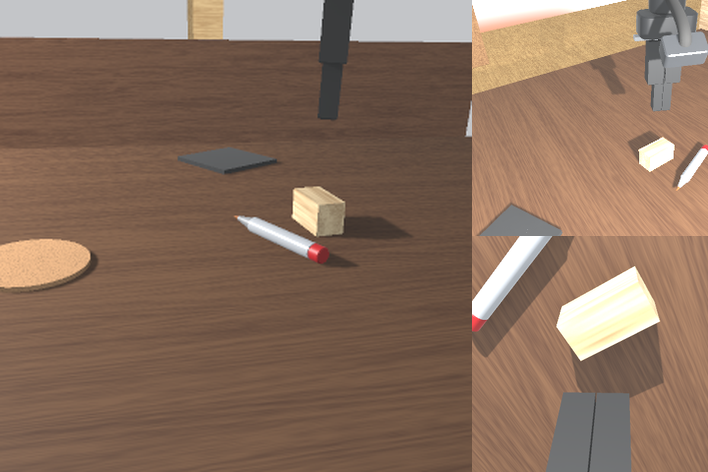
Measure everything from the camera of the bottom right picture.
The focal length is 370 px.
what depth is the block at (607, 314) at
23.0 cm

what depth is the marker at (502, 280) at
24.0 cm

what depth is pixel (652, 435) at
32.0 cm

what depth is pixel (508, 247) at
24.5 cm

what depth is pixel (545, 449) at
33.3 cm

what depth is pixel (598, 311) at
22.9 cm

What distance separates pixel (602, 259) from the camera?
24.6 cm

